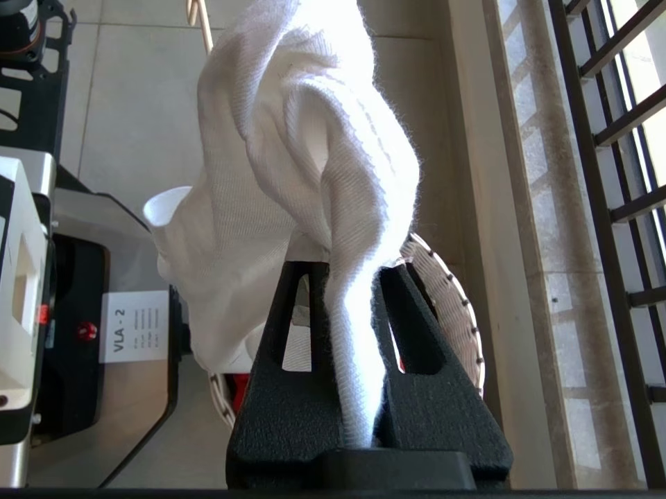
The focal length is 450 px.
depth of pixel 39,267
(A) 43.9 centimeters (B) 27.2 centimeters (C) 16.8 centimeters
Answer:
A
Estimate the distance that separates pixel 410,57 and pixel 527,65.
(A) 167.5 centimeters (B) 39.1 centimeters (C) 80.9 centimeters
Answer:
B
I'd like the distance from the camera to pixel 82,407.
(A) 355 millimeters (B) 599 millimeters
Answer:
B
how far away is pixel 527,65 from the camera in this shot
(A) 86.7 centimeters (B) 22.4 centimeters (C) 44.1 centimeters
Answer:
A
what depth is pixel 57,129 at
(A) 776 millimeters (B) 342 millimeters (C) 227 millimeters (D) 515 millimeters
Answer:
D
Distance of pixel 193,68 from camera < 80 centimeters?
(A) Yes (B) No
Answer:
B
